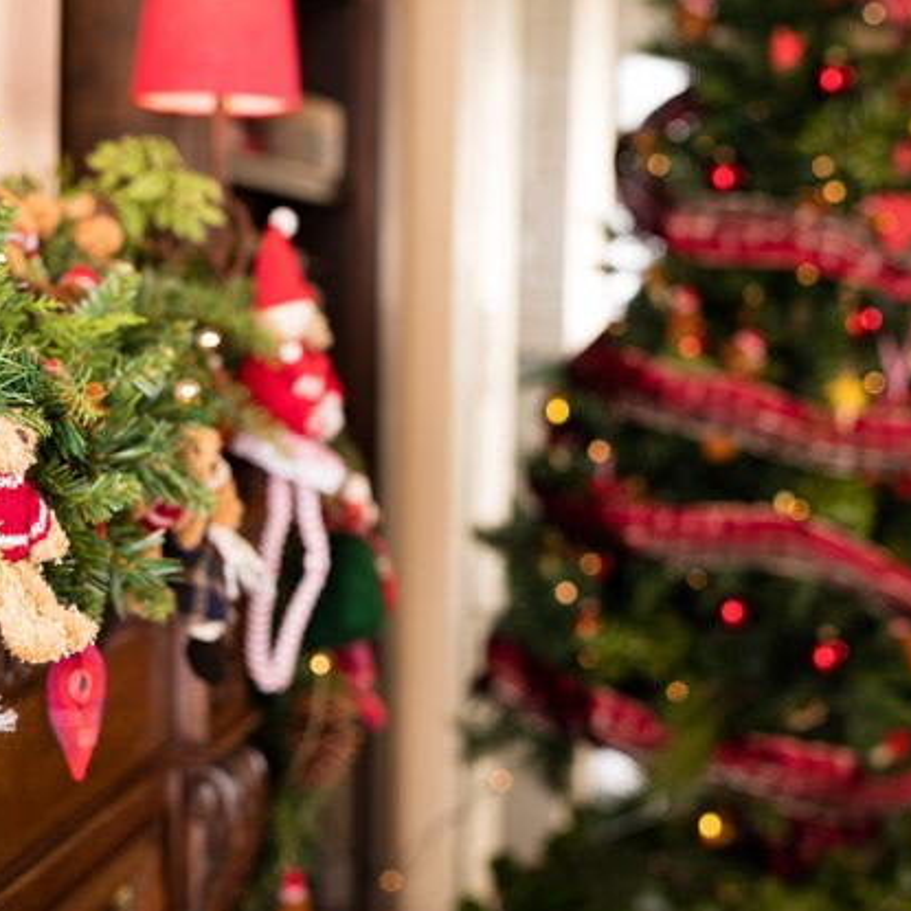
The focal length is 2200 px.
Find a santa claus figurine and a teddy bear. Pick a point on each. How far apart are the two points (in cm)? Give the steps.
Santa claus figurine: at (288, 451), depth ~ 172.7 cm
Teddy bear: at (12, 538), depth ~ 119.2 cm
Gap in the image plane ~ 15.7 cm
Depth gap = 172.7 - 119.2 = 53.5 cm
Total distance = sqrt(gap in the image plane**2 + depth gap**2) = sqrt(15.7**2 + 53.5**2) = 55.8 cm
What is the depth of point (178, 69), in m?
1.783
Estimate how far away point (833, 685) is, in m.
2.375
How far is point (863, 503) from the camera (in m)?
2.364
